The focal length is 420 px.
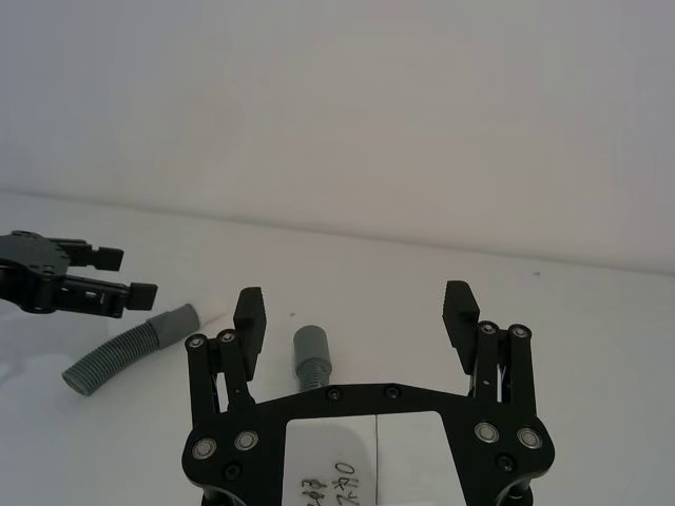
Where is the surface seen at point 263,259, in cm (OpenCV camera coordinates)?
(-9.4, 0.9, 51.0)

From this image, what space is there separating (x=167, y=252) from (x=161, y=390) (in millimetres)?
235

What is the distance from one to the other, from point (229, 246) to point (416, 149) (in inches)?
10.28

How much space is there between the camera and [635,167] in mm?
431

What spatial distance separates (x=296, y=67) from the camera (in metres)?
0.43

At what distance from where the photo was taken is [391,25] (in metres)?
0.40

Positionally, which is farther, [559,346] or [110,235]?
[110,235]

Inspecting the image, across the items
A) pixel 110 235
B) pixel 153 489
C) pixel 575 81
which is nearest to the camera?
pixel 153 489

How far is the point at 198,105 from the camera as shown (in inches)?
18.71

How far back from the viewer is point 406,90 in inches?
16.91

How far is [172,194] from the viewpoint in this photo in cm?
56.6

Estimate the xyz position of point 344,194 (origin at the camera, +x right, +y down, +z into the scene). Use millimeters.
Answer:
(6, -73, 516)

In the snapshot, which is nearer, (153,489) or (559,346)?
(153,489)

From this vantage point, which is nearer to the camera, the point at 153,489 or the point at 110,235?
the point at 153,489

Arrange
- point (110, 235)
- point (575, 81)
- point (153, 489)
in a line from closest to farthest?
1. point (153, 489)
2. point (575, 81)
3. point (110, 235)

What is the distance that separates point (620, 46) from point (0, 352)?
1.992ft

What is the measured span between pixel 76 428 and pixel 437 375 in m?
0.29

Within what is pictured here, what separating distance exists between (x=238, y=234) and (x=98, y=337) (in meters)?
0.22

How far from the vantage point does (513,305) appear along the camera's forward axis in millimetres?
451

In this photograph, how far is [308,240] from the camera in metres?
0.53

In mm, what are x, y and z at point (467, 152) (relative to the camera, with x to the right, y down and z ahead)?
(142, -111, 457)

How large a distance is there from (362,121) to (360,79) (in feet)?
0.15

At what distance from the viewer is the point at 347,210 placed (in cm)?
52.9
